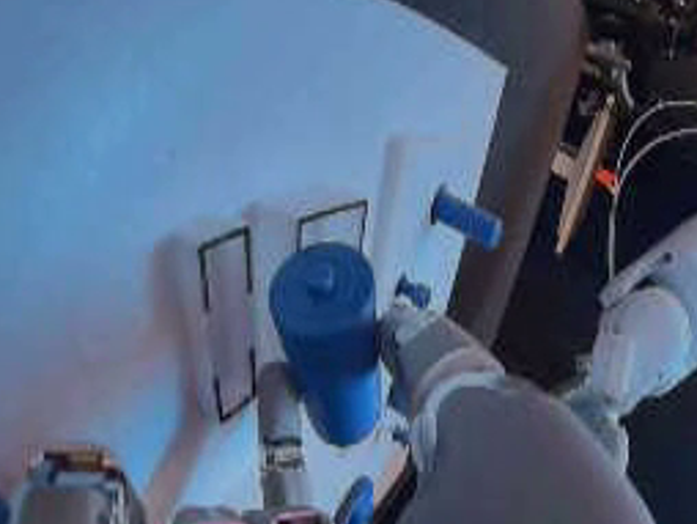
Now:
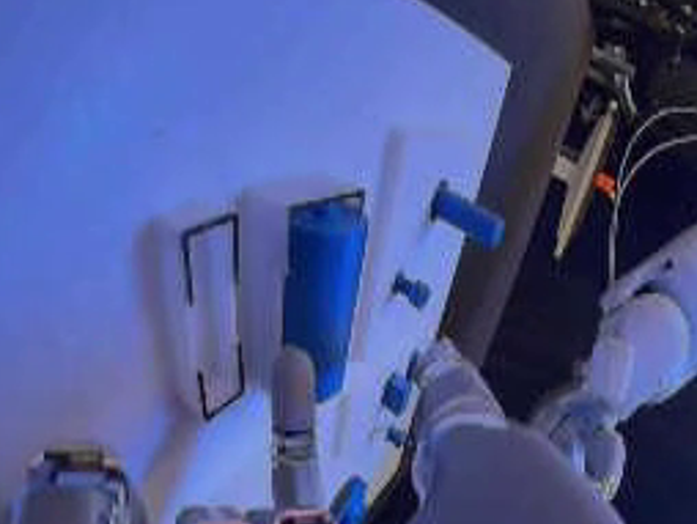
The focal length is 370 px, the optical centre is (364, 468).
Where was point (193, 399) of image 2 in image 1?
[210, 402]
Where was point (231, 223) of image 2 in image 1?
[243, 236]
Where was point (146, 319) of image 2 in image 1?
[164, 328]
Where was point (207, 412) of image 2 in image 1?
[222, 415]
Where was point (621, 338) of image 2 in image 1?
[622, 333]
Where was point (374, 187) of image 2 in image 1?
[376, 195]
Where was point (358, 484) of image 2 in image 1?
[365, 484]
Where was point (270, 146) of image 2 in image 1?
[277, 161]
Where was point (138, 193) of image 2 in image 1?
[156, 210]
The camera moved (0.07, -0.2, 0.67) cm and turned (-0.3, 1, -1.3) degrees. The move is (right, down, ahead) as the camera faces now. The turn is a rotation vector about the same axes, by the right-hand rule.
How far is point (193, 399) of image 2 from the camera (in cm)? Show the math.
Same point in image 1: (210, 402)
Lens distortion: too large to triangulate
Estimated depth ≈ 11.8 cm
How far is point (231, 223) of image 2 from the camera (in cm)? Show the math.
Same point in image 1: (243, 236)
Lens distortion: too large to triangulate
Estimated depth ≈ 9.0 cm
